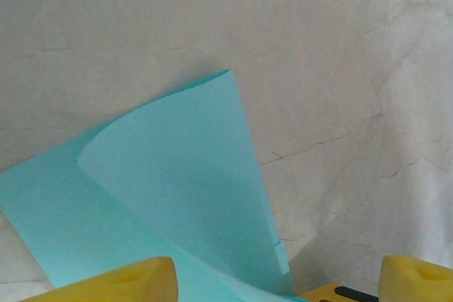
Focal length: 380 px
Q1. How much space is there between your fingertips and the paper seen at [162, 180]? A rough figure will do.
A1. 77 mm, roughly.

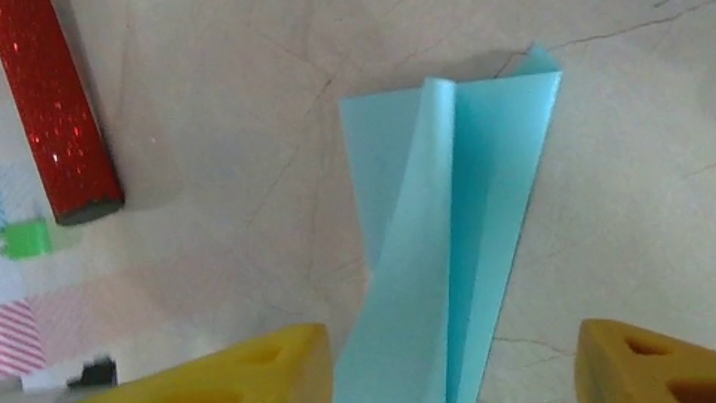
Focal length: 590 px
Q2. How much space is there between your fingertips and the paper seen at [443, 152]? A rough figure will do.
A2. 91 mm, roughly.

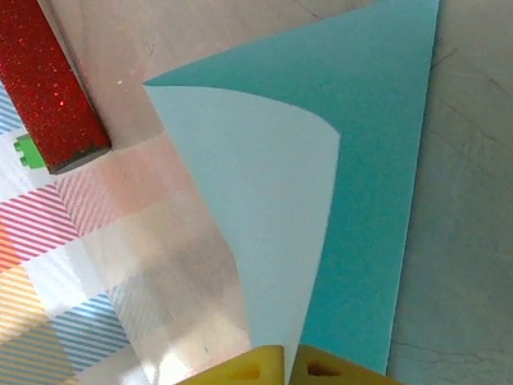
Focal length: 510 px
Q3. How much space is there between your fingertips and the paper seen at [354, 69]? A rough figure will do.
A3. 58 mm, roughly.

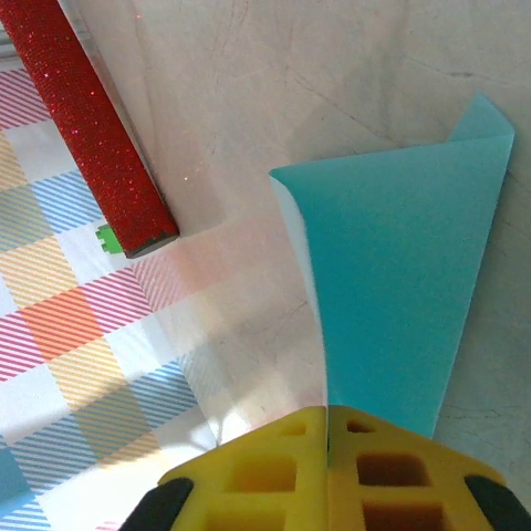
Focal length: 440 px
Q4. How much space is there between your fingertips and the paper seen at [397, 221]? A rough figure will do.
A4. 47 mm, roughly.

